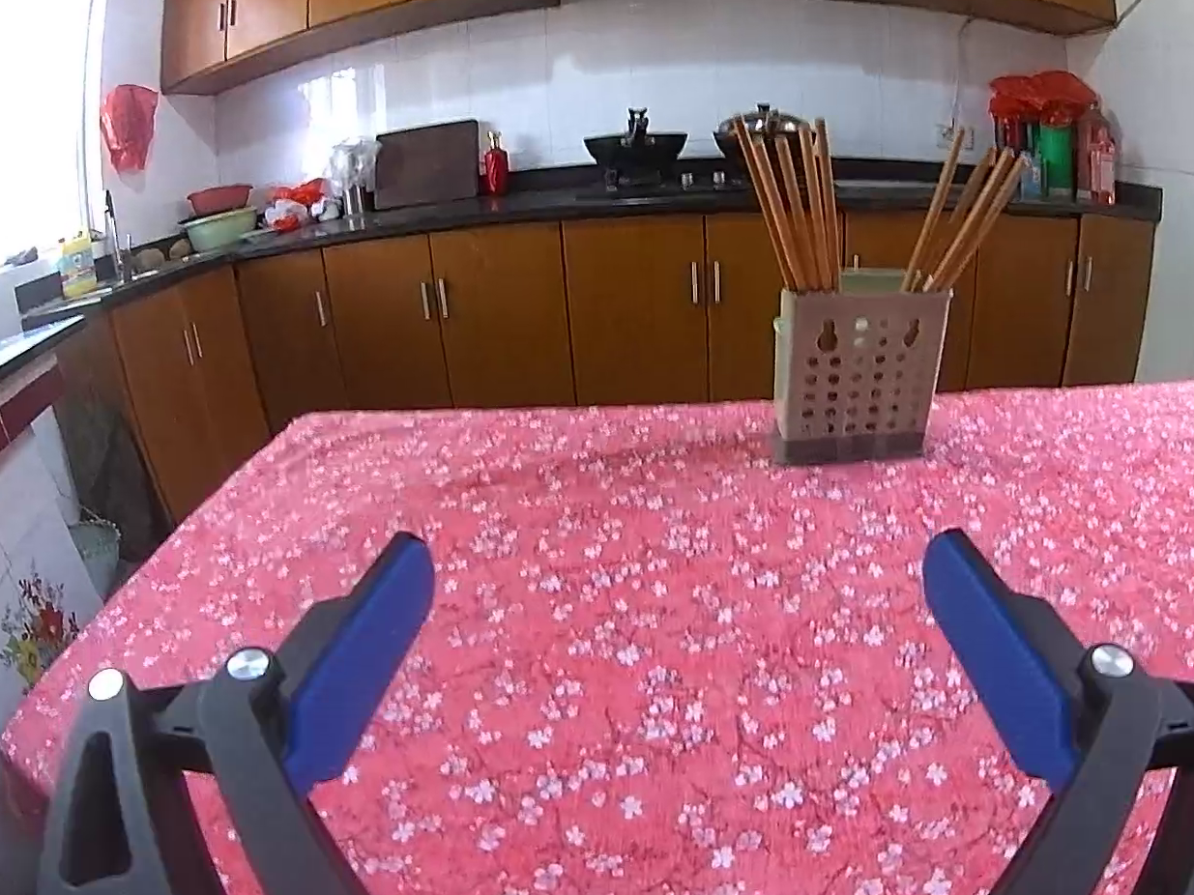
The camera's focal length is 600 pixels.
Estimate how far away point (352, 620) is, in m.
0.08
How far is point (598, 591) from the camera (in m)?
0.33
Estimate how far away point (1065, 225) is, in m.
1.50
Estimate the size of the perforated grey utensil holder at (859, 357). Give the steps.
Real size ~ 15.4 cm
Opposite edges: (857, 460), (864, 271)
Size in pixels = sqrt((864 - 857)**2 + (460 - 271)**2) = 189 px
